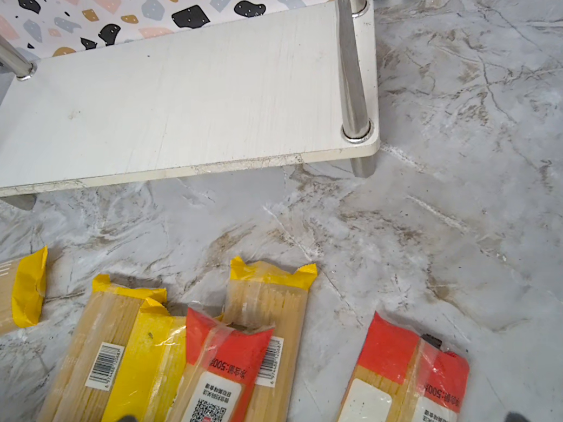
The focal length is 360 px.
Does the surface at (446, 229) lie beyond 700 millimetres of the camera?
Nope
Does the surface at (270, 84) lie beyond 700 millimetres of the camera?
Nope
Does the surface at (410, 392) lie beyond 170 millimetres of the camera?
Yep
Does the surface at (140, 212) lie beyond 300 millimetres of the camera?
Yep
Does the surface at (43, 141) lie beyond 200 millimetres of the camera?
Yep
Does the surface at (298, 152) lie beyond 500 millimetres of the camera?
Nope
